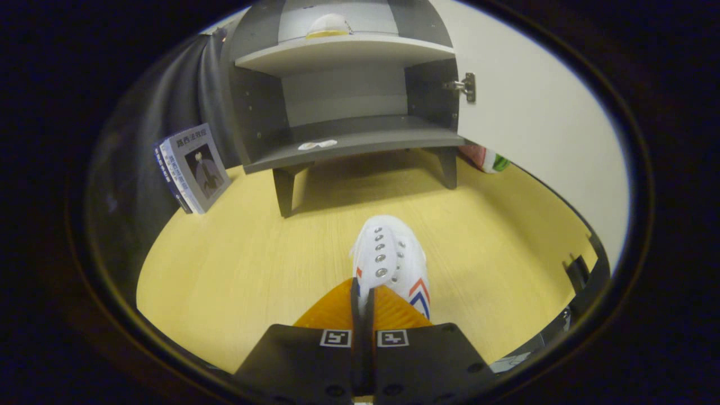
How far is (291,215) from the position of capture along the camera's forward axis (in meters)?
0.330

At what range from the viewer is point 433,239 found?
0.266 m

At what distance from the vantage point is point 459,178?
402 mm

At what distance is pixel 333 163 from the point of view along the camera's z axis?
486 millimetres

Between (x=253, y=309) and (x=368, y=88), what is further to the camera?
(x=368, y=88)

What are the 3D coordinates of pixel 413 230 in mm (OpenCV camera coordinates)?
(76, 38, 284)

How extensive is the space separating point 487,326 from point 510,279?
0.295 ft

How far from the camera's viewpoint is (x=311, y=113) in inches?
16.88

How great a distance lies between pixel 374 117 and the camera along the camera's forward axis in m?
0.429

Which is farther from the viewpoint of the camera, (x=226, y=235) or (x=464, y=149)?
(x=464, y=149)

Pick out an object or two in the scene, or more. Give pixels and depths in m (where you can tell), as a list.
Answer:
- shoe (394, 259)
- yellow wooden tabletop (235, 264): 0.240 m
- book (194, 167)
- cabinet (343, 102): 0.426 m

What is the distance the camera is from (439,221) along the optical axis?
0.970 ft

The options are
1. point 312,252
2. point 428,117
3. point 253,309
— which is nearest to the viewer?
point 253,309

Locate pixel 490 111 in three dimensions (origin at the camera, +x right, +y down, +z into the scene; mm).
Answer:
(169, -152, 170)

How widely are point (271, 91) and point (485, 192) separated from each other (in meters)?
0.547

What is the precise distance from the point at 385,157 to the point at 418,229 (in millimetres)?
309

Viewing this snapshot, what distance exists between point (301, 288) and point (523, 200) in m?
0.496

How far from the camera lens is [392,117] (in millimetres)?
424
